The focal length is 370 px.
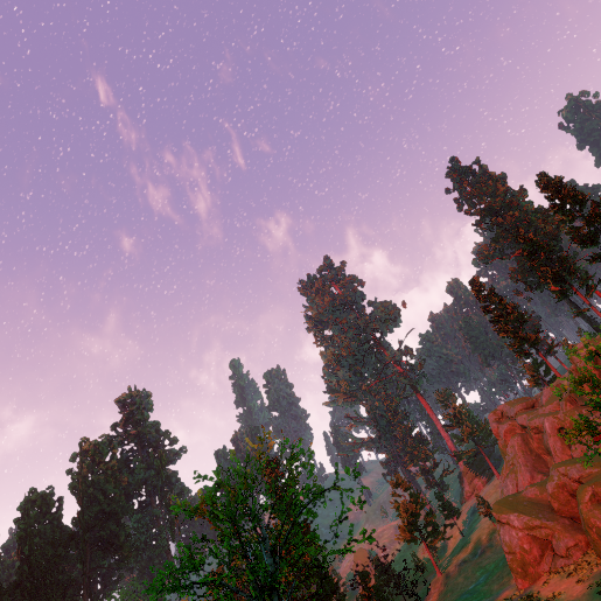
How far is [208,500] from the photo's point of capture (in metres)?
20.7

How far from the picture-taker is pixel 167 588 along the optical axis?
23369 mm

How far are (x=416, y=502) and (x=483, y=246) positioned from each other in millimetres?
43957

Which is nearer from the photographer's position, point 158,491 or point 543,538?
point 543,538

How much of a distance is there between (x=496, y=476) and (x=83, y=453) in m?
76.4

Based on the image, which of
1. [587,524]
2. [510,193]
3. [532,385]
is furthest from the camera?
[510,193]

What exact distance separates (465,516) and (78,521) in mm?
65355

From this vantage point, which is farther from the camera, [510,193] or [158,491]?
[158,491]

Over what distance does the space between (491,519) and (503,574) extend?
632 inches

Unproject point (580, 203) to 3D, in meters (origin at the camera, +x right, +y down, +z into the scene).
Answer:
(28.55, -9.97, 36.71)

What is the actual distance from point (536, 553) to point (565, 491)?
17.1ft

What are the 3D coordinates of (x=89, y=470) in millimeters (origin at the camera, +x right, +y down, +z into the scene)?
(-40613, 32578, 74833)

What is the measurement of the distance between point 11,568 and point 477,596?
9442 cm

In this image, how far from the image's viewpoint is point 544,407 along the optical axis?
133 feet

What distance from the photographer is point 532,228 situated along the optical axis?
57.1 meters

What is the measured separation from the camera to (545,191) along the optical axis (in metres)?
38.7

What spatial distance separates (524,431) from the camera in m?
44.2

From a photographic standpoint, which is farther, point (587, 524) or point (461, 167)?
point (461, 167)

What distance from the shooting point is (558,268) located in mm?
42898

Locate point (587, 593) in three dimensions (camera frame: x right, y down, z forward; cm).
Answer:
(1713, 1736, 2236)

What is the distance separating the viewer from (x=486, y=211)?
64097 mm

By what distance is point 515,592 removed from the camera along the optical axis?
29.0 metres

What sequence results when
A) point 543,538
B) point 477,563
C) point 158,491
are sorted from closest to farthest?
point 543,538, point 477,563, point 158,491
